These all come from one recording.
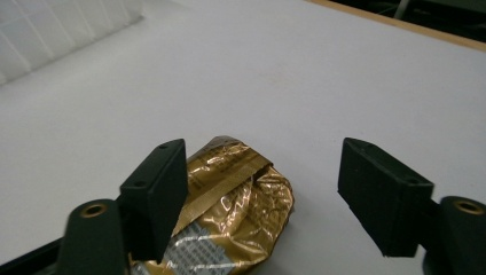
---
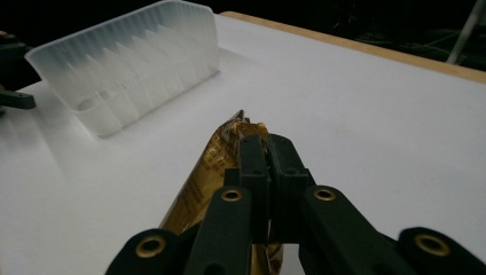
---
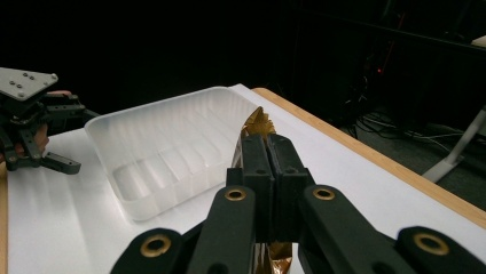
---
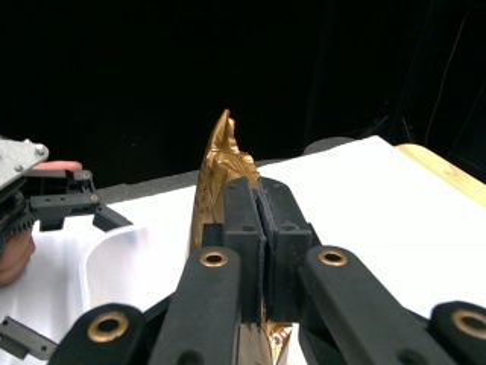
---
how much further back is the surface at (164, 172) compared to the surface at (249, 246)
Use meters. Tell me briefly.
1.153 m, approximately.
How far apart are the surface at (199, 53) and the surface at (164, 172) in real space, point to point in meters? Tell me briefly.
roughly 0.446 m
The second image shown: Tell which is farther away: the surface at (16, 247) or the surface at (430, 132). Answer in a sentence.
It's the surface at (430, 132).
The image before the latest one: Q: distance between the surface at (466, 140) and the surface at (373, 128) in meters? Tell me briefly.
Approximately 0.534 m.
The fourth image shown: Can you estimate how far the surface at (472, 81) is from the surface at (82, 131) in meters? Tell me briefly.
Approximately 1.291 m.
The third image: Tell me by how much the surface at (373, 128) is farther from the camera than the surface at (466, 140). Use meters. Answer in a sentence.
The surface at (373, 128) sits 0.447 m further back.
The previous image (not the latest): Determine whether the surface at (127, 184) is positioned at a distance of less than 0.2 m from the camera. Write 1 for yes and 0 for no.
0
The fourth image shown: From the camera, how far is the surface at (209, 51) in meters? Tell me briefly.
Estimated at 1.042 m.
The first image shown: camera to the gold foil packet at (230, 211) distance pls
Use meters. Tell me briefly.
Maybe 0.137 m.
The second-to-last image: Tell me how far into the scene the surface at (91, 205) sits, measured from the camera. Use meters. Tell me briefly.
Maybe 0.340 m.
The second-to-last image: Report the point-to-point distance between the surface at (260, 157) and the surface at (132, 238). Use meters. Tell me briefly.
Somewhere around 0.283 m.
